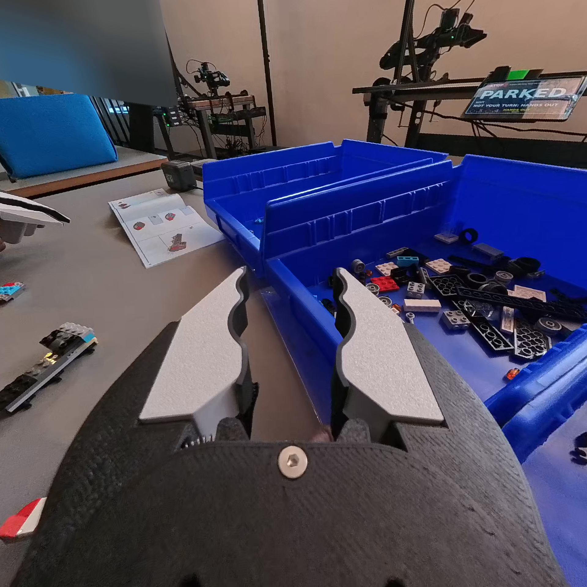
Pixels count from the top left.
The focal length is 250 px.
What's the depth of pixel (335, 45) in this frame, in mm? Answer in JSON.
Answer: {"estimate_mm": 2260}
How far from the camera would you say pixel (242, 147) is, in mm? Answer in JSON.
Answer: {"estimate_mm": 3090}
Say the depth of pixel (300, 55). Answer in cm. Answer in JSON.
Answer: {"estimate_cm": 251.6}
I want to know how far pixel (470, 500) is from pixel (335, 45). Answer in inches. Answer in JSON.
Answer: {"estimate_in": 126.8}
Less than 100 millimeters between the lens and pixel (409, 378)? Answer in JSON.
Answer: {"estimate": true}
